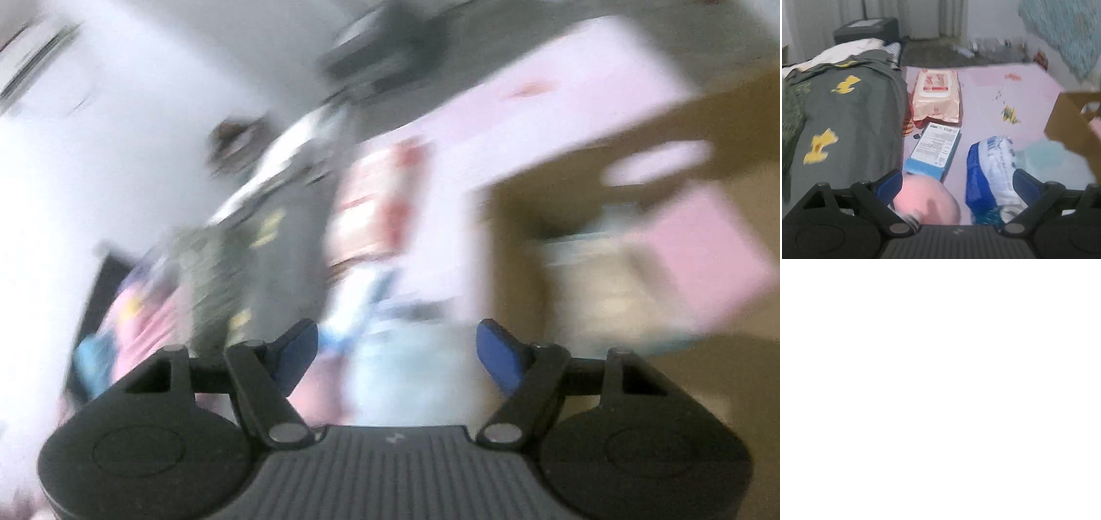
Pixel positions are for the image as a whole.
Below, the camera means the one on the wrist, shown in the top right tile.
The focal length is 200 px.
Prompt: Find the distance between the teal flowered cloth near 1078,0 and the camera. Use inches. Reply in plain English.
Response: Its depth is about 34.4 in.

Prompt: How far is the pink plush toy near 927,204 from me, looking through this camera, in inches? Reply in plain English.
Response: Roughly 9.0 in.

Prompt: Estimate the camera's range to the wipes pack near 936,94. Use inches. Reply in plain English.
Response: Its depth is about 16.7 in.

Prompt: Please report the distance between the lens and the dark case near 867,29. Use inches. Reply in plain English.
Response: About 58.1 in.

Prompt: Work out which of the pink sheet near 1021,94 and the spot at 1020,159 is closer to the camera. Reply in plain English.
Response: I'd say the spot at 1020,159.

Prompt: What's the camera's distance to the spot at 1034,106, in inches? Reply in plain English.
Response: Close to 18.9 in.

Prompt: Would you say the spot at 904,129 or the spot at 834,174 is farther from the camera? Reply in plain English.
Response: Probably the spot at 904,129.

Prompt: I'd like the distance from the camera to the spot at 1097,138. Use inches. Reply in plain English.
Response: The spot at 1097,138 sits about 9.6 in away.

